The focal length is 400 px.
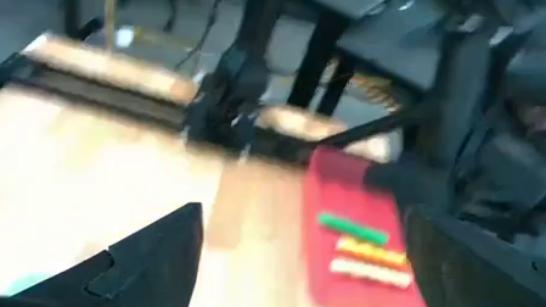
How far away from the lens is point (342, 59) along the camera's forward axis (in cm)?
103.0

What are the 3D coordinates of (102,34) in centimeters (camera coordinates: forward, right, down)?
(219.8, -96.5, -67.1)

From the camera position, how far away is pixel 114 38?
219.4cm

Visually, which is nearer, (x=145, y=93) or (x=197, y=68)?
(x=145, y=93)

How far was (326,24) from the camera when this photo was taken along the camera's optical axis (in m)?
1.031

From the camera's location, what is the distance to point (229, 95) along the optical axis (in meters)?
0.623

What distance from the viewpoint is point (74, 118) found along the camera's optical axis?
0.638 meters

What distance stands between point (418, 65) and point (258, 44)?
62.1 cm

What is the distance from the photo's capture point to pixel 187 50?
2376 mm

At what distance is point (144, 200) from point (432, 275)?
529mm

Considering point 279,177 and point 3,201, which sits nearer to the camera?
point 3,201

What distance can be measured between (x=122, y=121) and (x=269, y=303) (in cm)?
39.0

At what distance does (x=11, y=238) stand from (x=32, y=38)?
1955mm

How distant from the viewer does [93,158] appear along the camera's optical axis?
592 millimetres

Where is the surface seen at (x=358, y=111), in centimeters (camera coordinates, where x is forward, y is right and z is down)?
(235.3, 50.4, -24.9)

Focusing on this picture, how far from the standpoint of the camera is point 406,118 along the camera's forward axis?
2.042 feet

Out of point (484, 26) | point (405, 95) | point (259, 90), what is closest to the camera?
point (484, 26)

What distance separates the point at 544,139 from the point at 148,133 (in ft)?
1.813

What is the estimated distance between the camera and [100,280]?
0.063 m

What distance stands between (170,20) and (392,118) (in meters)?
2.286

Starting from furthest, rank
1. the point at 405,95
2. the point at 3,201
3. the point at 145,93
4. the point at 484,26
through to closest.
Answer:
the point at 405,95 > the point at 145,93 > the point at 3,201 > the point at 484,26

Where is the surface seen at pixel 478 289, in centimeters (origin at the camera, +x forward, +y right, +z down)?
(7.4, 3.9, 2.6)

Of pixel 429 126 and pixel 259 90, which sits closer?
pixel 429 126
